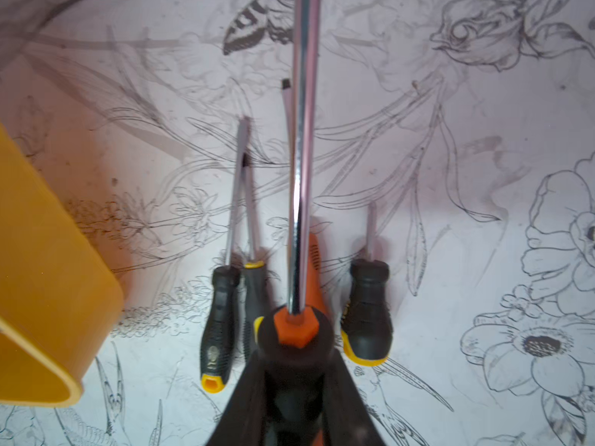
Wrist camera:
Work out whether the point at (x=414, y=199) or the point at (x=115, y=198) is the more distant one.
the point at (x=115, y=198)
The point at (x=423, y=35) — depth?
16.1 centimetres
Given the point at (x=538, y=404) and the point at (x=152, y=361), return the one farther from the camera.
the point at (x=152, y=361)
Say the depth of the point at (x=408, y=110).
16.8 centimetres
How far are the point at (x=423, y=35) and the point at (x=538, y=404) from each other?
24.7 centimetres
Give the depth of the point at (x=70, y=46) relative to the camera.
19.1 centimetres
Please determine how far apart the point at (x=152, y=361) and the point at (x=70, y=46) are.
24.4 centimetres
